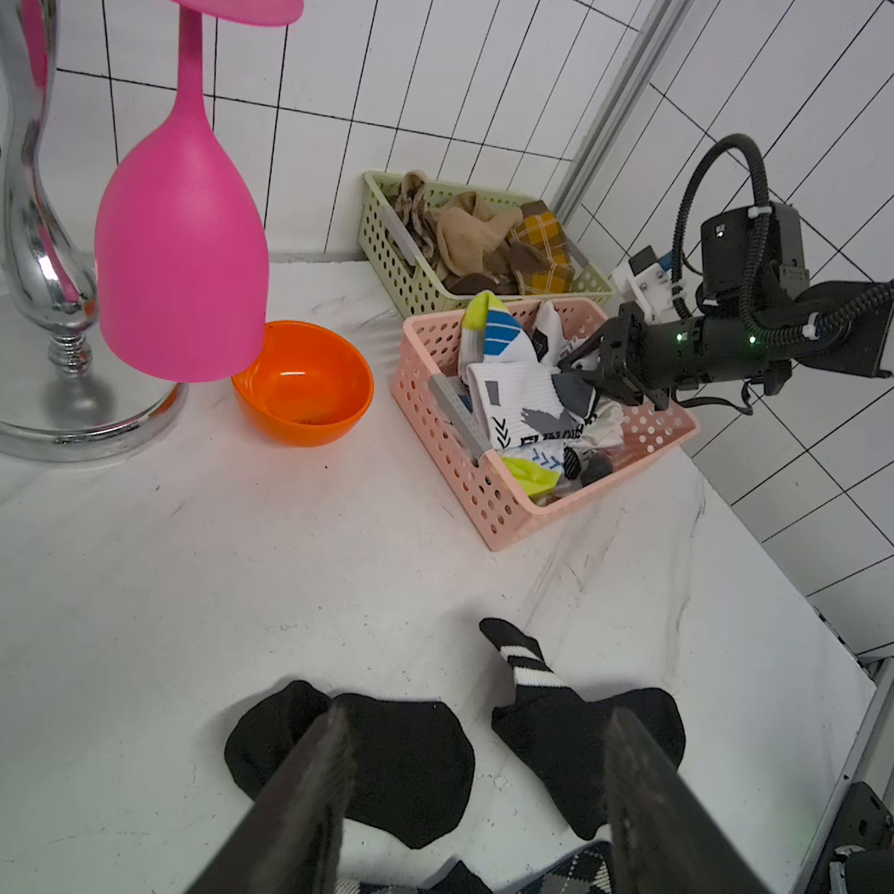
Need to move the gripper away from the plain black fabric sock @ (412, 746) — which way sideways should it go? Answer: Right
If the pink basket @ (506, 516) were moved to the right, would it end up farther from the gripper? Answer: Yep
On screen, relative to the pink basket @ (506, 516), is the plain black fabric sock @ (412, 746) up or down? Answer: Down
